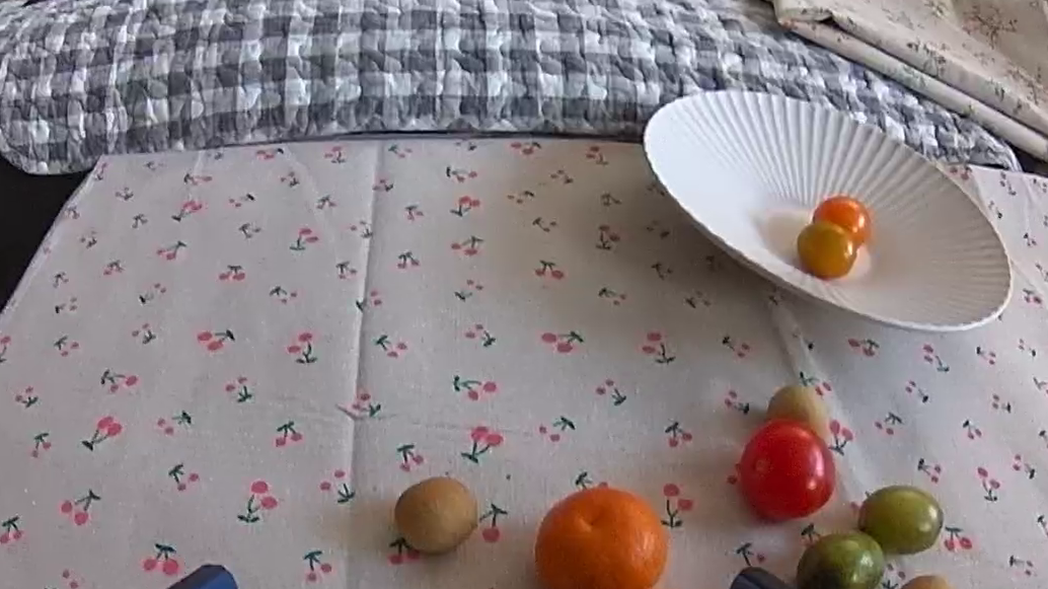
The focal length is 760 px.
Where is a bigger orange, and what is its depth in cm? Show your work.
Position in the image: (599, 546)
Endpoints: (539, 581), (657, 515)
Size in pixels = sqrt((657 - 539)^2 + (581 - 515)^2) = 135 px
True size: about 4.3 cm
Depth = focal length * true size / size in pixels = 760 * 4.3 / 135 = 24.2 cm
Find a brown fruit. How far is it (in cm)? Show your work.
Position in the image: (435, 514)
Endpoints: (396, 532), (475, 501)
Size in pixels = sqrt((475 - 396)^2 + (532 - 501)^2) = 85 px
True size: about 2.9 cm
Depth = focal length * true size / size in pixels = 760 * 2.9 / 85 = 25.9 cm
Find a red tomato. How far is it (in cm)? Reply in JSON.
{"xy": [786, 467], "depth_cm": 25.8}
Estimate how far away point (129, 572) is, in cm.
24.3
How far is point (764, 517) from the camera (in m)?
0.271
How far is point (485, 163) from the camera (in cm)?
42.4
